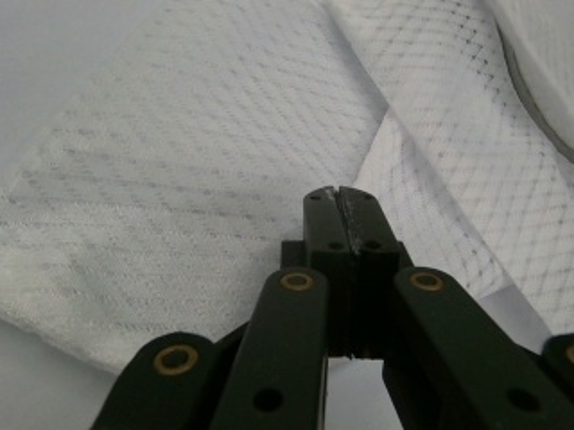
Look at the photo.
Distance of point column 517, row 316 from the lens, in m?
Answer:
It's roughly 0.180 m from the lens.
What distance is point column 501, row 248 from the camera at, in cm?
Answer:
Somewhere near 17.7 cm.
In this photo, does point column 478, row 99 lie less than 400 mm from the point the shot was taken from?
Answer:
yes
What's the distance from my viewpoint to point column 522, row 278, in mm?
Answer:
Depth: 177 mm.
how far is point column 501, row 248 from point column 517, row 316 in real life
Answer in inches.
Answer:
1.3 in or so.
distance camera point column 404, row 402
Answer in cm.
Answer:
Point column 404, row 402 sits about 7.4 cm away.
